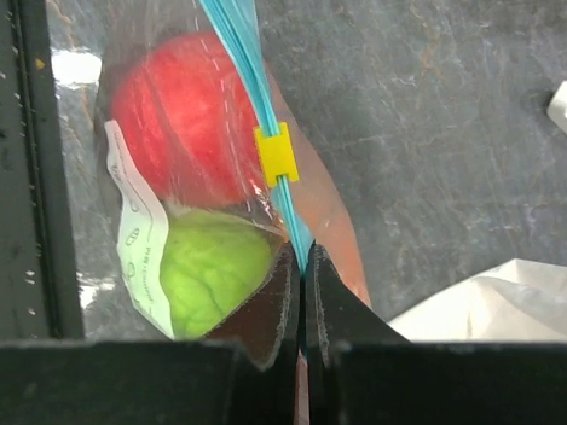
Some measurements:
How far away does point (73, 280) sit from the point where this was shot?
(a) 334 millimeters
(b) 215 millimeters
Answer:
a
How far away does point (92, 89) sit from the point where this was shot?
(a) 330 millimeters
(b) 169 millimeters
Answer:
a
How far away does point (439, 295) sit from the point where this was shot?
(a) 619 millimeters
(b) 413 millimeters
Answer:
b
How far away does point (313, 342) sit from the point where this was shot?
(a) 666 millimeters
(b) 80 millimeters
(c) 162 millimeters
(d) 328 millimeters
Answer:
b
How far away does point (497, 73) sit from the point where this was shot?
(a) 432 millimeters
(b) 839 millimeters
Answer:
a
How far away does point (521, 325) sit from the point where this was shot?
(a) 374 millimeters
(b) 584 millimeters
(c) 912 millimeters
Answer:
a
